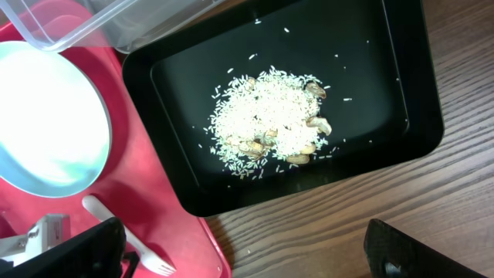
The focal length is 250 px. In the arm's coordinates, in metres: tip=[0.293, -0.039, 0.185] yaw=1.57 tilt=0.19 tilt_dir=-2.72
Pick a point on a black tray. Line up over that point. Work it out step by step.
Black tray: at (387, 123)
Where the gripper would land: (259, 127)
Error right in the image ≈ 0.135 m
Error up in the image ≈ 0.007 m
Image right, in the arm's axes = (cos(yaw), sin(yaw)) = (cos(1.57), sin(1.57)) = (0.001, 1.000)
Image up, in the arm's axes = (-sin(yaw), cos(yaw)) = (-1.000, 0.001)
Move = error right · image right + error up · image up = 0.135 · (0.001, 1.000) + 0.007 · (-1.000, 0.001) = (-0.007, 0.135) m
Target = tip + move = (0.293, -0.039) + (-0.007, 0.135) = (0.286, 0.096) m
Length of the move = √((-0.007)² + 0.135²) = 0.135 m
Already lined up (within 0.02 m)? 0.135 ≥ 0.02, so no
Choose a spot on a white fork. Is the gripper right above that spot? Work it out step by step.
White fork: at (151, 261)
Where the gripper would land: (259, 127)
Error right in the image ≈ -0.145 m
Error up in the image ≈ -0.191 m
Image right, in the arm's axes = (cos(yaw), sin(yaw)) = (cos(1.57), sin(1.57)) = (0.001, 1.000)
Image up, in the arm's axes = (-sin(yaw), cos(yaw)) = (-1.000, 0.001)
Move = error right · image right + error up · image up = -0.145 · (0.001, 1.000) + (-0.191) · (-1.000, 0.001) = (0.191, -0.145) m
Target = tip + move = (0.293, -0.039) + (0.191, -0.145) = (0.484, -0.184) m
Length of the move = √(0.191² + (-0.145)²) = 0.240 m
Lined up (within 0.02 m)? 0.240 ≥ 0.02, so no
